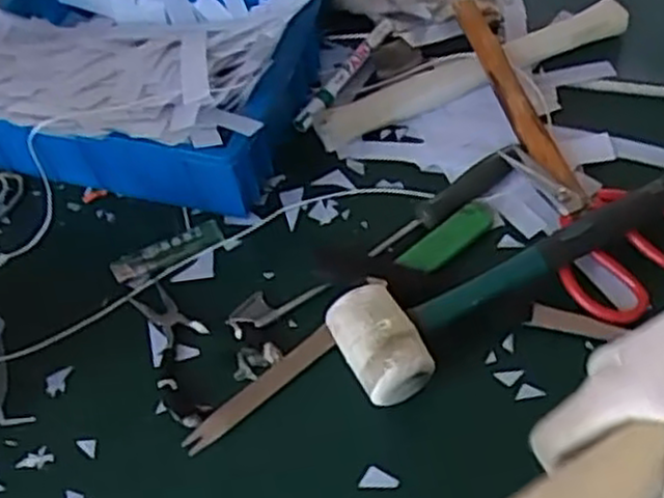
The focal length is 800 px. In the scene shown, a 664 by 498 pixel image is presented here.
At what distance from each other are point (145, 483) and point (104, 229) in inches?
8.39

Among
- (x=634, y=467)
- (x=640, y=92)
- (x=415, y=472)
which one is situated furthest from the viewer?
(x=640, y=92)

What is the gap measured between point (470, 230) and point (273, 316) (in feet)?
0.527

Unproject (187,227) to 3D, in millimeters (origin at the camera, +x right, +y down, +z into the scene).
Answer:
(-111, -16, 613)

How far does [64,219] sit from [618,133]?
0.449m

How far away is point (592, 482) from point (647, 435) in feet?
0.117

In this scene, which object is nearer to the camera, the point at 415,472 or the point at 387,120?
the point at 415,472

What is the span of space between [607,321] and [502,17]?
1.090 ft

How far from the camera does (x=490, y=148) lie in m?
0.641

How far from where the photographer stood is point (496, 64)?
0.684 meters

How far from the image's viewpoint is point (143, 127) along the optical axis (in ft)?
1.776

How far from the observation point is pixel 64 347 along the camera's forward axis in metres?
0.559

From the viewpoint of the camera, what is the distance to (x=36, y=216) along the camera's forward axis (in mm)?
626

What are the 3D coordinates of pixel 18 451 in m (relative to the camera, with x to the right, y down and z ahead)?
(-0.202, 0.131, 0.516)

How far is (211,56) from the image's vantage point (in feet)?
1.993

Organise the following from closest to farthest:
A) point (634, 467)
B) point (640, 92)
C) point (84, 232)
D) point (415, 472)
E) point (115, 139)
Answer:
point (634, 467)
point (415, 472)
point (115, 139)
point (84, 232)
point (640, 92)

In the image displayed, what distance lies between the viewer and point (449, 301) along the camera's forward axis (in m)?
0.525

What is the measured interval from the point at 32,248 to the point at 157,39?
0.634 feet

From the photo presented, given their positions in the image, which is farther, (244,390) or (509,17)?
(509,17)

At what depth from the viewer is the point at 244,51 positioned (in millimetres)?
604

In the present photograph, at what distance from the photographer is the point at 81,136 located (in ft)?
1.728

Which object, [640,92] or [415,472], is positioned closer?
[415,472]

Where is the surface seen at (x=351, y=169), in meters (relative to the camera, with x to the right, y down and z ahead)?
(0.016, -0.064, 0.647)
